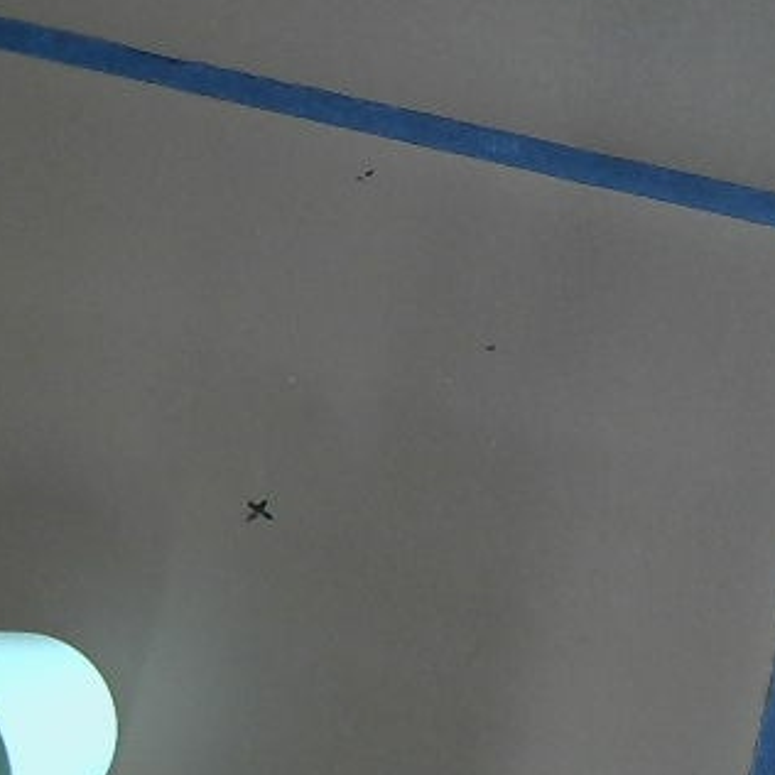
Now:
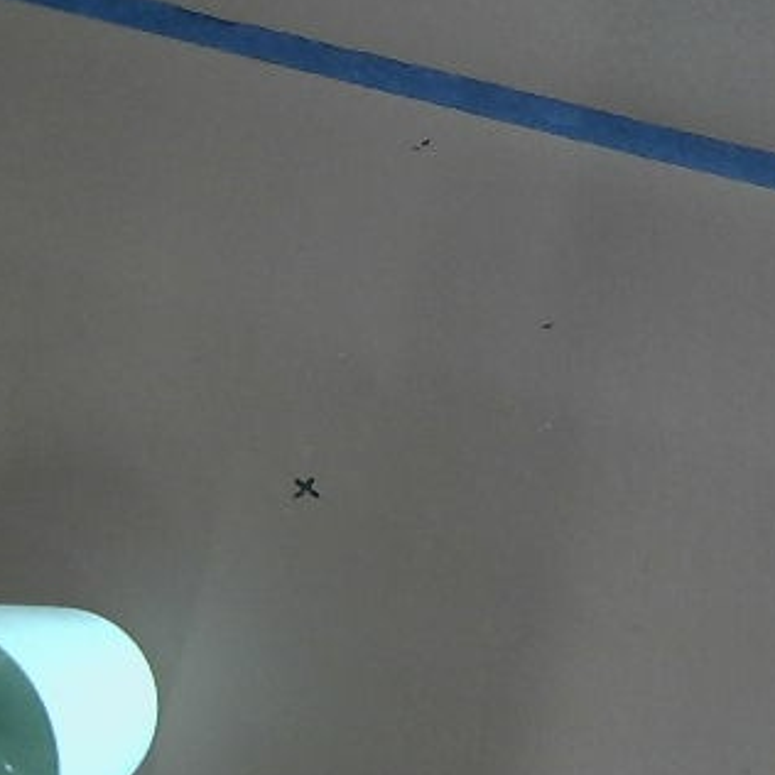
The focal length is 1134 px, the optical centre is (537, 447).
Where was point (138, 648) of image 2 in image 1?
[97, 670]
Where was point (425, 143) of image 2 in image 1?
[369, 173]
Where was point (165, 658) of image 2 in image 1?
[124, 679]
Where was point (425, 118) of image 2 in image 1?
[368, 149]
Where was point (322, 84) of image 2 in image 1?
[268, 118]
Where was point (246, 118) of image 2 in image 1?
[195, 153]
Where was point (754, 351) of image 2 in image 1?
[691, 368]
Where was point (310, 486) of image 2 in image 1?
[263, 509]
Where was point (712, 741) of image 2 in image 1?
[659, 748]
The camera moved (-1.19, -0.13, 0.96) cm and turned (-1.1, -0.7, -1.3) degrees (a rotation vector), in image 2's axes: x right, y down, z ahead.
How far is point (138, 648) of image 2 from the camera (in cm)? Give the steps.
In image 1: (97, 670)
Lens distortion: small
With the camera's turn undone = (97, 670) rotated by (1.1, 0.7, 1.3) degrees = (110, 637)
Shift in x = 110 - 138 = -28 px
Pixels from centre = 110 - 537 = -427 px
Depth = (focal length * move right - pixels from centre * move ahead) / shift = (1134 * (-1.19) - (-427) * 0.96) / (-28) = (-1349.46 - (-409.92)) / (-28) = -939.54 / (-28) = 33.6 cm
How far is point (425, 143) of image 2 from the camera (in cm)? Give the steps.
In image 1: (369, 173)
Lens distortion: small
With the camera's turn undone = (369, 173) rotated by (1.1, 0.7, 1.3) degrees = (389, 147)
Shift in x = 389 - 425 = -36 px
Pixels from centre = 389 - 537 = -148 px
Depth = (focal length * move right - pixels from centre * move ahead) / shift = (1134 * (-1.19) - (-148) * 0.96) / (-36) = (-1349.46 - (-142.08)) / (-36) = -1207.38 / (-36) = 33.5 cm
